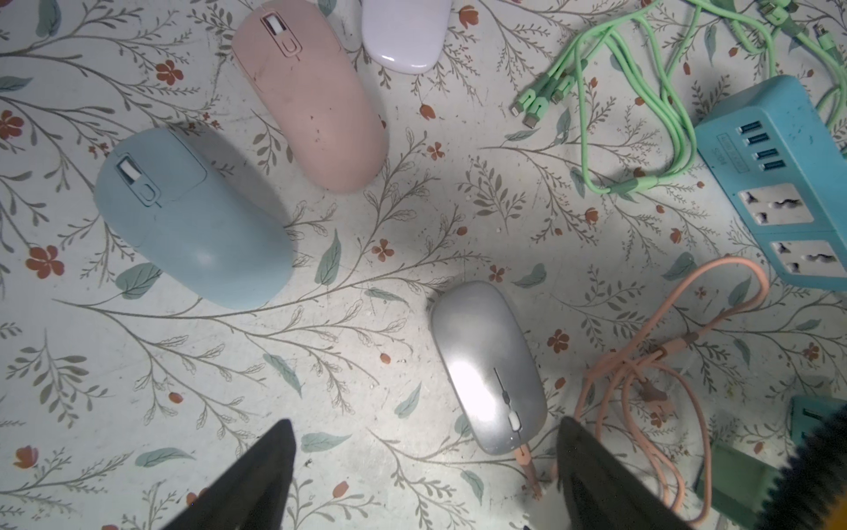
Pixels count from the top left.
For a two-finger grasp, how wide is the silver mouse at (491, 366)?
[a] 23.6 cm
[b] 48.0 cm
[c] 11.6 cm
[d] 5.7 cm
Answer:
d
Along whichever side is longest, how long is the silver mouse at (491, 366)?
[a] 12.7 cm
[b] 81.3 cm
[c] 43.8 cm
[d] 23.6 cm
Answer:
a
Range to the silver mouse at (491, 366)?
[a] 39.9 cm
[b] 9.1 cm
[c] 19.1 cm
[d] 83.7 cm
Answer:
c
